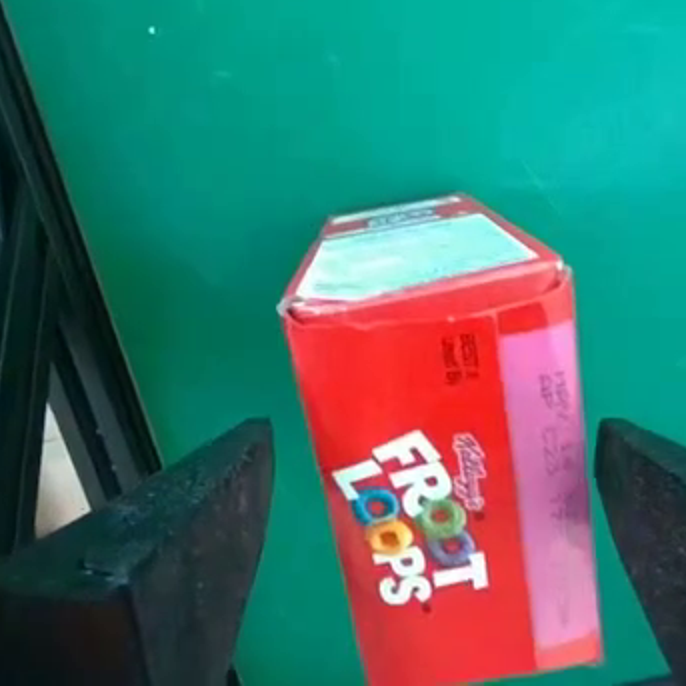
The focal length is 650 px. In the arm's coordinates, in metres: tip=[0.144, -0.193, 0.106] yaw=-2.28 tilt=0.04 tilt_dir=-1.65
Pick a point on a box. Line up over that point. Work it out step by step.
Box: at (427, 315)
Going straight down, the gripper lands at: (437, 444)
Gap right in the picture ≈ -0.004 m
Gap up in the picture ≈ 0.026 m
Picture right, in the arm's axes = (cos(yaw), sin(yaw)) = (cos(-2.28), sin(-2.28)) = (-0.651, -0.759)
Picture up, in the arm's axes = (-sin(yaw), cos(yaw)) = (0.759, -0.651)
Move = gap right × picture right + gap up × picture up = -0.004 × (-0.651, -0.759) + 0.026 × (0.759, -0.651) = (0.022, -0.014) m
Target = tip + move = (0.144, -0.193) + (0.022, -0.014) = (0.166, -0.207) m
Distance to move = √(0.022² + (-0.014)²) = 0.026 m
Lined up before moving (within 0.02 m)? 0.026 ≥ 0.02, so no
